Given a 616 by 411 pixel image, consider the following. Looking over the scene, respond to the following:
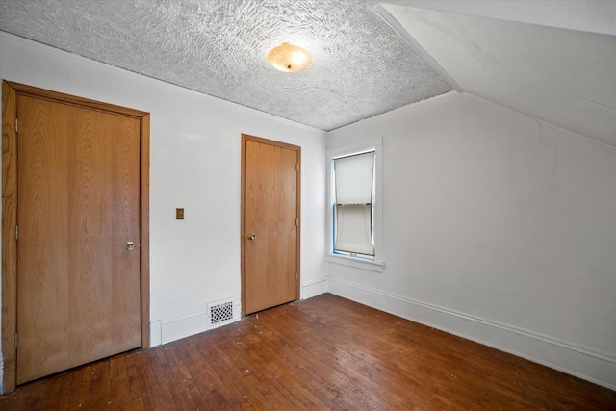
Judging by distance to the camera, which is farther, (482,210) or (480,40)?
(482,210)

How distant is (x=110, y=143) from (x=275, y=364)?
7.77ft

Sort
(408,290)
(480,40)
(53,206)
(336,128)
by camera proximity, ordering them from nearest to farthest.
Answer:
(480,40) → (53,206) → (408,290) → (336,128)

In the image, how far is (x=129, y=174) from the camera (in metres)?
2.25

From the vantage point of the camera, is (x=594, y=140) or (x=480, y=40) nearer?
(x=480, y=40)

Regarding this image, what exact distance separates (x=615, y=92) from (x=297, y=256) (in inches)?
123

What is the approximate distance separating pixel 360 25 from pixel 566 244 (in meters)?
2.33

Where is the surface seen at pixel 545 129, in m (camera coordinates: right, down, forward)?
(1.99, -0.64, 2.08)

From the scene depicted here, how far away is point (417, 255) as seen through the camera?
2.88 m

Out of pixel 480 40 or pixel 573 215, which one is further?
pixel 573 215

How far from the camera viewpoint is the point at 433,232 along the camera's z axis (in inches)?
109

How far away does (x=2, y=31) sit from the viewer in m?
1.73

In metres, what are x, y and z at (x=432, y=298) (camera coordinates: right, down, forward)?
(1.38, 1.03, 2.74)

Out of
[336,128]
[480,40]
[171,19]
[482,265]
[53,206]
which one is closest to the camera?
[480,40]

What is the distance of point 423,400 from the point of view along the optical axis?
1.67m

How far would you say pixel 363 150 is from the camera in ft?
11.3

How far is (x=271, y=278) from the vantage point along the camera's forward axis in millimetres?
3234

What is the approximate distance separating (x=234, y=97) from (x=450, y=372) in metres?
3.28

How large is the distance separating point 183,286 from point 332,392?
5.59ft

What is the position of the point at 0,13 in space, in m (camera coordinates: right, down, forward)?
(-1.94, -1.21, 1.56)

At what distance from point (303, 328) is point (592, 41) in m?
2.85

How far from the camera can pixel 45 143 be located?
1.91 m

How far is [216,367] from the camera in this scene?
6.68ft
